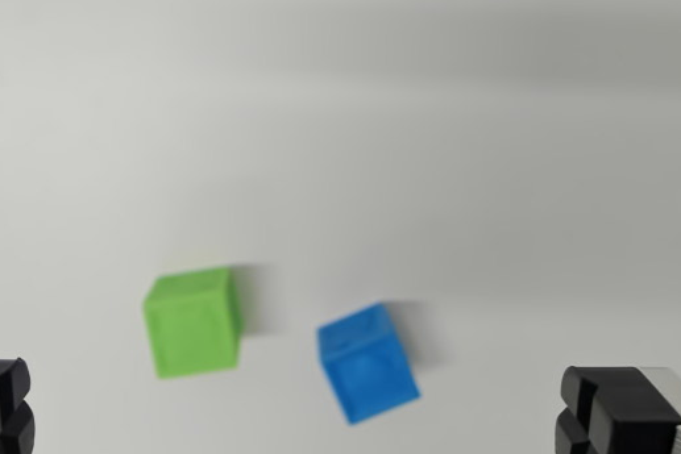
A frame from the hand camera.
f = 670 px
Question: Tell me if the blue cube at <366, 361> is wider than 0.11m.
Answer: no

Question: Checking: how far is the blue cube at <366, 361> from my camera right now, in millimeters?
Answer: 449mm

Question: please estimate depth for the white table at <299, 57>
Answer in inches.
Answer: 17.7in

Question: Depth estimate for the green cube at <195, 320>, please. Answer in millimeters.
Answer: 433mm

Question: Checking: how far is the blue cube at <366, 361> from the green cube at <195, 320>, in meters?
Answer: 0.118m

